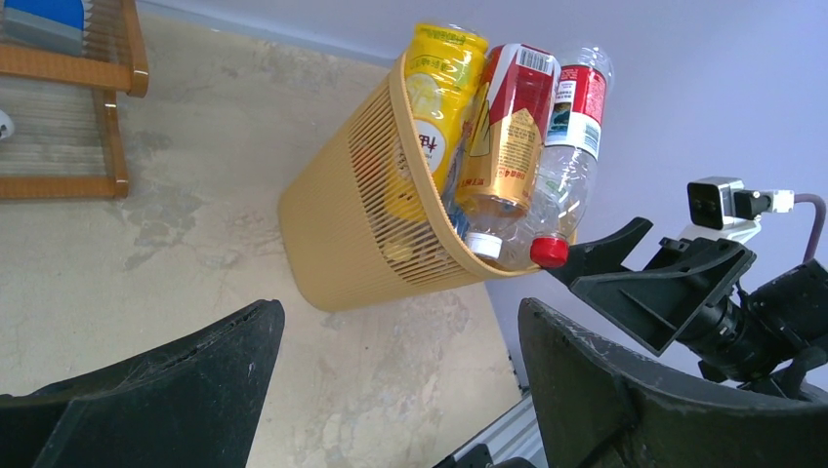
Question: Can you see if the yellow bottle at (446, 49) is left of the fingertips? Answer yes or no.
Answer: No

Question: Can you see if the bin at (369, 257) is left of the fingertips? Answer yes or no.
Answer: Yes

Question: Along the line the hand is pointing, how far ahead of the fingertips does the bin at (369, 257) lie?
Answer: 7.6 in or so.

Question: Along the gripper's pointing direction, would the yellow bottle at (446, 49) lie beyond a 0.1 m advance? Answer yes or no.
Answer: Yes

